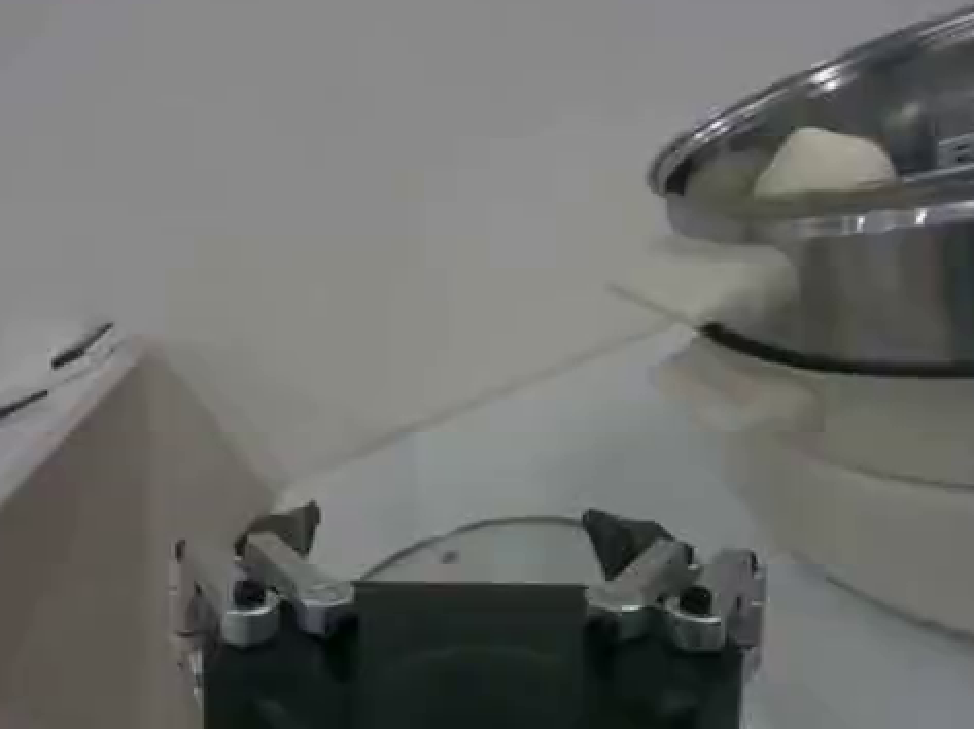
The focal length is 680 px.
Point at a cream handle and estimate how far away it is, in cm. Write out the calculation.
Location: (742, 398)
Edge pixels: (662, 362), (812, 429)
Size in pixels = √((812 - 662)² + (429 - 362)²) = 164 px
Real size ≈ 7.9 cm
Depth = focal length × real size / size in pixels = 680 × 7.9 / 164 = 32.8 cm
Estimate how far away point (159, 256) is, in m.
0.642
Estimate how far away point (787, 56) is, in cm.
60.1
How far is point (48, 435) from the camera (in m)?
0.485
